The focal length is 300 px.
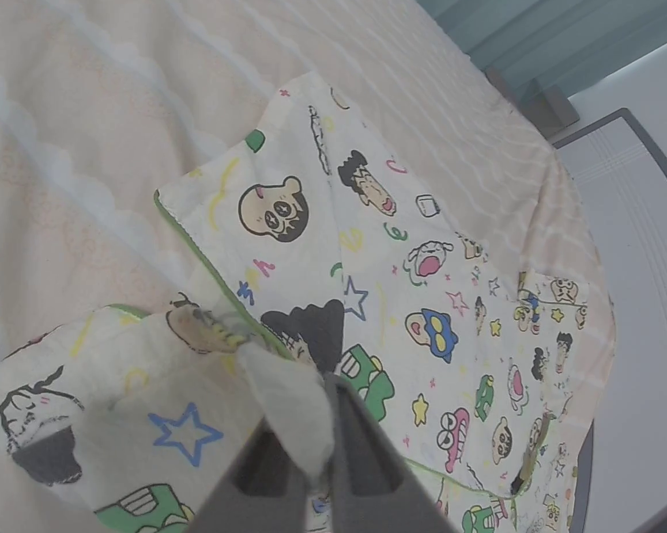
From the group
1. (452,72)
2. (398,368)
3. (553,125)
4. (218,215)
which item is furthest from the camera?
(553,125)

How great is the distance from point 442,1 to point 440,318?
53.94 inches

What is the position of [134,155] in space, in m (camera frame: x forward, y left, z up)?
(0.126, 0.101, 0.054)

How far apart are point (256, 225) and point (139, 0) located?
0.20 metres

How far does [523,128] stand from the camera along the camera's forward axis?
674 mm

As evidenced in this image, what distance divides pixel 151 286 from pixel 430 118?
16.65 inches

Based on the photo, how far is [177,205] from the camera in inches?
4.99

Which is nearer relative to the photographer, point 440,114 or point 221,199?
point 221,199

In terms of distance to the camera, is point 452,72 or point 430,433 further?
point 452,72

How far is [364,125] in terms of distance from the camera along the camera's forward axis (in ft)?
0.83

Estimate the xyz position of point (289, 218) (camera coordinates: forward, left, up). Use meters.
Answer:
(0.171, 0.026, 0.028)

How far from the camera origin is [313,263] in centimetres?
16.6

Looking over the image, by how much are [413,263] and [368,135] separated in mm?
121

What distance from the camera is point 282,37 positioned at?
23.0cm

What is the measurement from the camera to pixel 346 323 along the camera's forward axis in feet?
0.60

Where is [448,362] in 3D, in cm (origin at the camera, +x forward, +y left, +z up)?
(23.3, -9.3, -7.9)

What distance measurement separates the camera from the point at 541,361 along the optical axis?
1.164 ft

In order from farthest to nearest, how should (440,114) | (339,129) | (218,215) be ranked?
(440,114) > (339,129) > (218,215)

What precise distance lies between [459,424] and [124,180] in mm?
287

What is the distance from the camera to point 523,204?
1.662 feet

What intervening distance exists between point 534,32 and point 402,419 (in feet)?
5.26

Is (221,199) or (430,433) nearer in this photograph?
(221,199)

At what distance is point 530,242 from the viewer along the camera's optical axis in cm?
46.0
